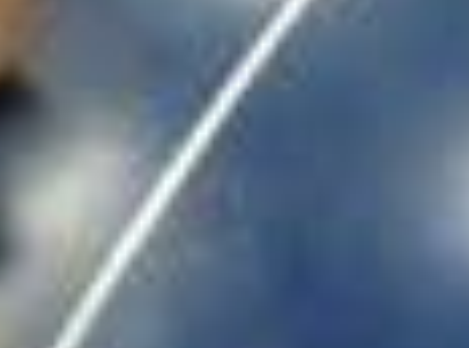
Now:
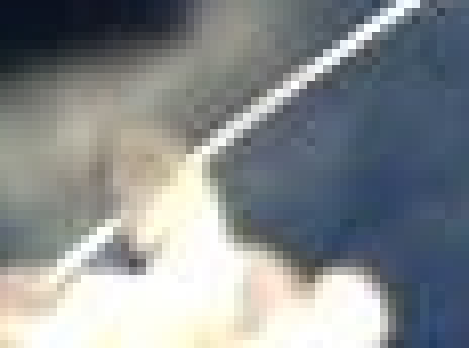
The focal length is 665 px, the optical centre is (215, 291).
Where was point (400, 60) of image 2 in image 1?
[178, 235]
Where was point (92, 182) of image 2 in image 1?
out of view
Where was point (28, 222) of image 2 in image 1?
out of view
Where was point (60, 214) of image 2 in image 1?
out of view
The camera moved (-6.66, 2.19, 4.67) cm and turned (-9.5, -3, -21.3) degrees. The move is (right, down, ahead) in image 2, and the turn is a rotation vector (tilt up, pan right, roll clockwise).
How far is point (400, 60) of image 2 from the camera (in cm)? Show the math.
Same point in image 1: (178, 235)
Lens distortion: too large to triangulate
Depth by eye ≈ 29.7 cm
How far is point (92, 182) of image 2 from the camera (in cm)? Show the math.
Same point in image 1: out of view, so can't triangulate
Depth by eye ≈ 25.2 cm
